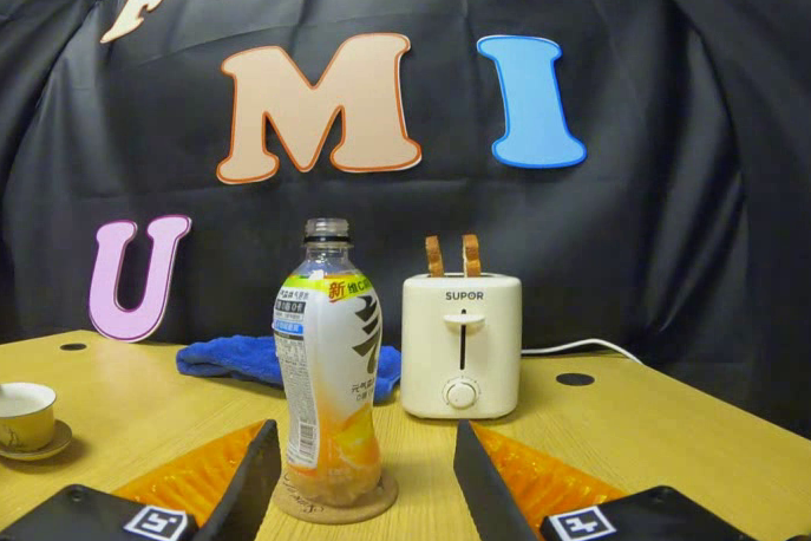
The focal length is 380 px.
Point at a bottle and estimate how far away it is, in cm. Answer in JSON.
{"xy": [329, 327], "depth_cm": 19.2}
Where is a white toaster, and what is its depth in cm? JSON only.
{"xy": [460, 310], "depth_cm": 36.1}
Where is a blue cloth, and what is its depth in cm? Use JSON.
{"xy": [240, 354], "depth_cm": 48.4}
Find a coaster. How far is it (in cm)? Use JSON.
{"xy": [371, 504], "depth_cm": 21.7}
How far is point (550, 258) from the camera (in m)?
0.586
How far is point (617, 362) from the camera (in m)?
0.528
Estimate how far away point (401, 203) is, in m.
0.641
